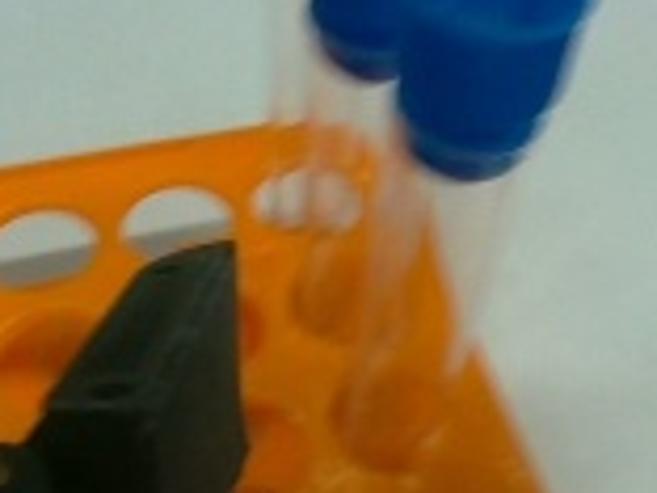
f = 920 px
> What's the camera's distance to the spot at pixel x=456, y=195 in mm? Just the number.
90
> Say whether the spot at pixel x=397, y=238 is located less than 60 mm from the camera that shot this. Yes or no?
no
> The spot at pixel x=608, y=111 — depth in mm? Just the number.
249
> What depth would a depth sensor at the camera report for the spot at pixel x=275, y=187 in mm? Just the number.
162
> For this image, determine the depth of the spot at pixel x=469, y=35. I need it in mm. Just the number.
75
